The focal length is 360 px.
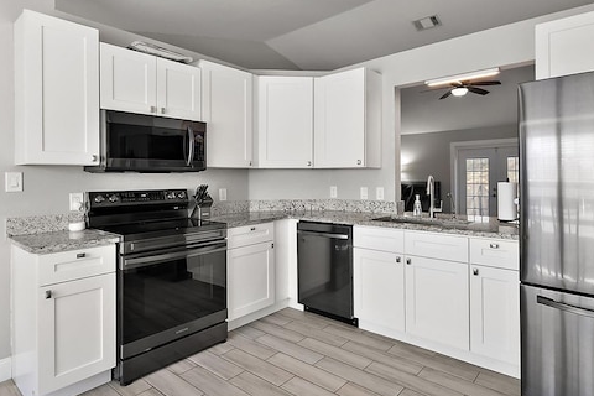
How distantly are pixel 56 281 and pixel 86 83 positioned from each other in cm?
129

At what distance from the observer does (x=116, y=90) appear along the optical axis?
2650 millimetres

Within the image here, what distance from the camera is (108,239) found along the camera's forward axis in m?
2.34

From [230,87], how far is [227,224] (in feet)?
4.33

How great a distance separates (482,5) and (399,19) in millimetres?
739

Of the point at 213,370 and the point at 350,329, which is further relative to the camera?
the point at 350,329

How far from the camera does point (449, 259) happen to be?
2514mm

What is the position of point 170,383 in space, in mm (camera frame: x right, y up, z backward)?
(-798, -1173, -2442)

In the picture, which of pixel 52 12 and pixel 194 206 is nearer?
pixel 52 12

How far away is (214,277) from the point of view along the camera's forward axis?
9.59 ft

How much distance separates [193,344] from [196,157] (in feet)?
4.78

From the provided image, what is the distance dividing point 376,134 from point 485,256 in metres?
1.64

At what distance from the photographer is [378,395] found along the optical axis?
2.22 meters

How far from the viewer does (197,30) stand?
146 inches

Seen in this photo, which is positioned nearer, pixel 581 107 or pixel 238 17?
pixel 581 107

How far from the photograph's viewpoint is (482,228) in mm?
2540

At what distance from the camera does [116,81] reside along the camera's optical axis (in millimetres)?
2645

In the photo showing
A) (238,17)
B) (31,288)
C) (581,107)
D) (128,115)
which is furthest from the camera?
(238,17)

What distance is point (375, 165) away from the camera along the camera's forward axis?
3535 mm

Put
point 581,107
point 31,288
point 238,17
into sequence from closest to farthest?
point 581,107 → point 31,288 → point 238,17

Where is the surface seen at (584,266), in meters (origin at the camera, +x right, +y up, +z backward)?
(1.46, -0.35, -1.73)

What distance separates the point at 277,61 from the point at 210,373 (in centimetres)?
360

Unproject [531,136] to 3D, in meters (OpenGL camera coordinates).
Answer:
(1.31, 0.34, -1.89)
